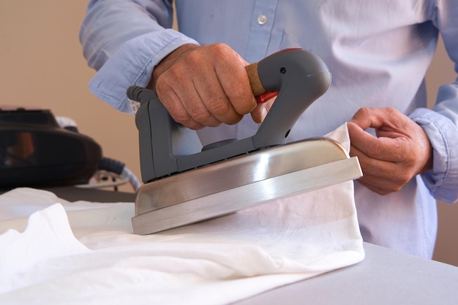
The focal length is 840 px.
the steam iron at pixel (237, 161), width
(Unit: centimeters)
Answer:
13.2
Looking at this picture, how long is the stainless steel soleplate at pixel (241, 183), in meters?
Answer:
0.195
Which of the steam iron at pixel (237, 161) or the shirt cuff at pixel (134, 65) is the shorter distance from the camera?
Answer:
steam iron
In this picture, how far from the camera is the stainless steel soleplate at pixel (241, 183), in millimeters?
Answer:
700
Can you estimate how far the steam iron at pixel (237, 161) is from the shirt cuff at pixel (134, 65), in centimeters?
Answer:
21.3
